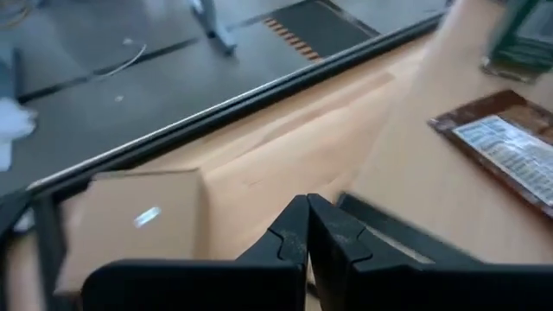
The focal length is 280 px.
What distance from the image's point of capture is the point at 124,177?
277 millimetres

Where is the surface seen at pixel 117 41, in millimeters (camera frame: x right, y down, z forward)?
(-1103, -800, 1897)

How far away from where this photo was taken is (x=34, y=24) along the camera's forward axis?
79.18 inches

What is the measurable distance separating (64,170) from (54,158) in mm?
1299

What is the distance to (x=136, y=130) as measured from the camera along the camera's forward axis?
143.4cm

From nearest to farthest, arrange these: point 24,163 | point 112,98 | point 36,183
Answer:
point 36,183 → point 24,163 → point 112,98

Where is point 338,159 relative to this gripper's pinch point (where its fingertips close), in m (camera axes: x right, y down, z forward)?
(0.065, -0.017, 0.242)

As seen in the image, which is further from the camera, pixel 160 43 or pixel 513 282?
pixel 160 43

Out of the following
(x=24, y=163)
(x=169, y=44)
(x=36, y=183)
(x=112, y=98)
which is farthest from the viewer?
(x=169, y=44)

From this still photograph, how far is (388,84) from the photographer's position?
0.43 meters

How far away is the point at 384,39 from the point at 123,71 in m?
1.71

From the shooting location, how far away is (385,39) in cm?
47.9

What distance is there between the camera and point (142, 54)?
71.08 inches

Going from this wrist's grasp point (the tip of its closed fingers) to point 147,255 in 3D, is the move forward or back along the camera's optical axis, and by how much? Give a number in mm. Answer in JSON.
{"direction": "forward", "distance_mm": 124}

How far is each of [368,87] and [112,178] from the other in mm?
362

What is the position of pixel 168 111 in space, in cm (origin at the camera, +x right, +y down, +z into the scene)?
(-59.6, -25.4, 150.9)

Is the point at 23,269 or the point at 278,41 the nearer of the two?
the point at 23,269

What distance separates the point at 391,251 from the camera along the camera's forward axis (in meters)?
0.06

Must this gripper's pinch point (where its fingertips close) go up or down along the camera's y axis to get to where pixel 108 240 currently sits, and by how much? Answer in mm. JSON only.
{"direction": "down", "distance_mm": 53}

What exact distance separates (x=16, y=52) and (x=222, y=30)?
1.35 metres

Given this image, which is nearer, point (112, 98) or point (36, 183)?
point (36, 183)

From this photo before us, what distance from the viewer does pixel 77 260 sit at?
9.15 inches

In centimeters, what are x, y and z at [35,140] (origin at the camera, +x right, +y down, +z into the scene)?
(-122.3, -8.9, 139.7)

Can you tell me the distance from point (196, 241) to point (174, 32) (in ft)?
6.76

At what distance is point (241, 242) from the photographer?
0.29 metres

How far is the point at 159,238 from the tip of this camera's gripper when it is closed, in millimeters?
182

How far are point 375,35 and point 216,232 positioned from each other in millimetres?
1999
